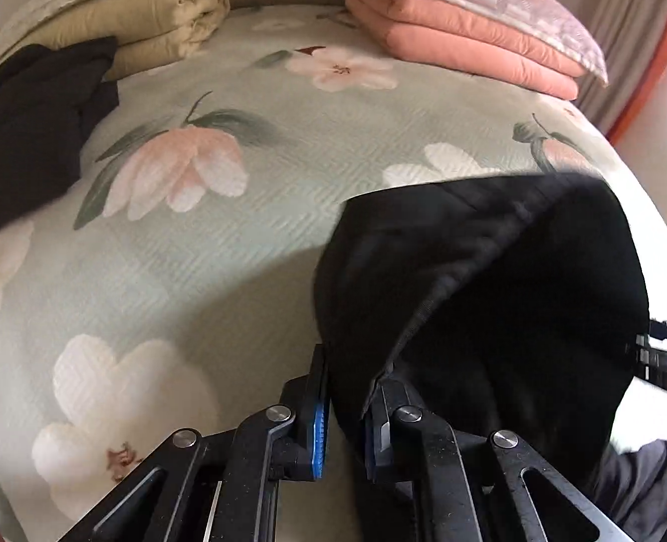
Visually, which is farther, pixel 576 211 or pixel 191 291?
pixel 191 291

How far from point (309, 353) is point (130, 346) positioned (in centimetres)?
13.9

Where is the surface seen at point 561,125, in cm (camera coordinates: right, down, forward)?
(50.1, -32.7, 49.0)

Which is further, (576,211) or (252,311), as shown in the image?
(252,311)

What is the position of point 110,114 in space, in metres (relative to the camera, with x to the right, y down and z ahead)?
(-0.364, -0.252, 0.354)

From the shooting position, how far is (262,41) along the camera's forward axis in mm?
514

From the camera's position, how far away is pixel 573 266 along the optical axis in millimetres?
151

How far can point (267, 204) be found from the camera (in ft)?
0.897

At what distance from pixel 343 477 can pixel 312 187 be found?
0.246 meters

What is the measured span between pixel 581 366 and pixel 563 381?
18mm

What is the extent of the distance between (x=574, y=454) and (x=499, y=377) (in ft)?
0.296

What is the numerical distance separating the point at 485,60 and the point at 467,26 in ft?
0.306

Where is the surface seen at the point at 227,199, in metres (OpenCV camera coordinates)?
(-0.100, -0.066, 0.273)

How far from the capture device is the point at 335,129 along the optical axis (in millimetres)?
345

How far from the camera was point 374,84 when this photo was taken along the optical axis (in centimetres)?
43.1

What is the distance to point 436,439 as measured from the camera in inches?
2.54

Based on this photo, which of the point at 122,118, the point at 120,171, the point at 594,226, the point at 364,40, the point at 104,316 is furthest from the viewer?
the point at 364,40

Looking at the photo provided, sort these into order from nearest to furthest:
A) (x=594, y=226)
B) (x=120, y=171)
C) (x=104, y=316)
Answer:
(x=594, y=226) < (x=104, y=316) < (x=120, y=171)

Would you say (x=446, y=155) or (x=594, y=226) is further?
(x=446, y=155)

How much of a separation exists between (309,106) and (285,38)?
0.344 meters

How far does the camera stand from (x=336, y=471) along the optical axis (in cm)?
16.6

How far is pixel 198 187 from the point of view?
27.9 centimetres

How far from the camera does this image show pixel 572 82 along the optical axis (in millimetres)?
534
